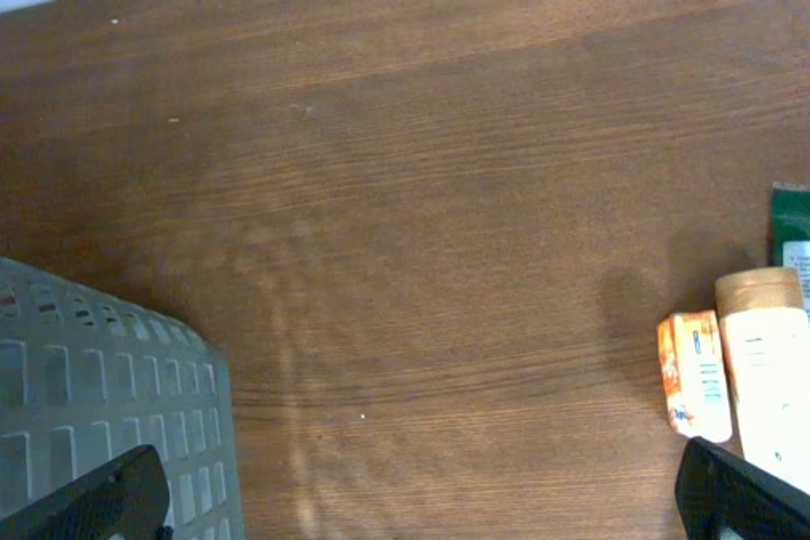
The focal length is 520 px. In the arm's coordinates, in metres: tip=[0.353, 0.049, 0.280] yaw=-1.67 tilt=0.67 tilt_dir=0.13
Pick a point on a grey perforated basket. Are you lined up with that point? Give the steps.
Grey perforated basket: at (63, 376)
Going straight down, the gripper lands at: (493, 410)
Gap right in the picture ≈ -0.175 m
Gap up in the picture ≈ 0.019 m
Picture right, in the arm's axes = (cos(yaw), sin(yaw)) = (cos(-1.67), sin(-1.67)) = (-0.099, -0.995)
Picture up, in the arm's axes = (-sin(yaw), cos(yaw)) = (0.995, -0.099)
Move = gap right × picture right + gap up × picture up = -0.175 × (-0.099, -0.995) + 0.019 × (0.995, -0.099) = (0.036, 0.172) m
Goal = tip + move = (0.353, 0.049) + (0.036, 0.172) = (0.389, 0.221) m
Distance to move = √(0.036² + 0.172²) = 0.176 m
Lined up (within 0.02 m)? 0.176 ≥ 0.02, so no
